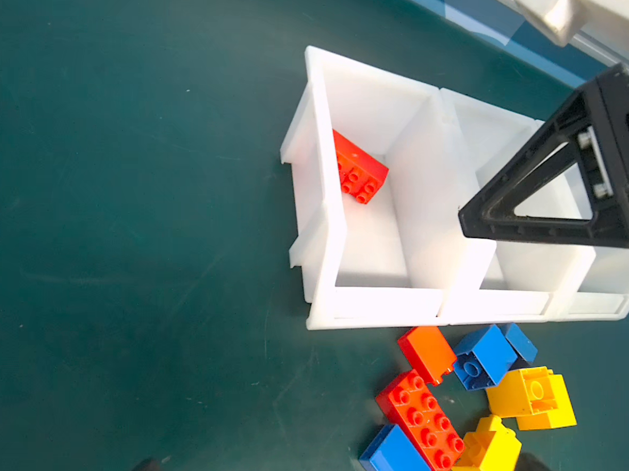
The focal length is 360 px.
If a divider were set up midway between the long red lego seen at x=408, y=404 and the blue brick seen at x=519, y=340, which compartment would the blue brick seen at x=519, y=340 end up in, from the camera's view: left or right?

right

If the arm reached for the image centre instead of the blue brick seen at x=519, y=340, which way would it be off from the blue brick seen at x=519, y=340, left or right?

left

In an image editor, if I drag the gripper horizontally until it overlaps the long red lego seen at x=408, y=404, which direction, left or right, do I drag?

right

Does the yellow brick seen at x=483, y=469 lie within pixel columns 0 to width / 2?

no

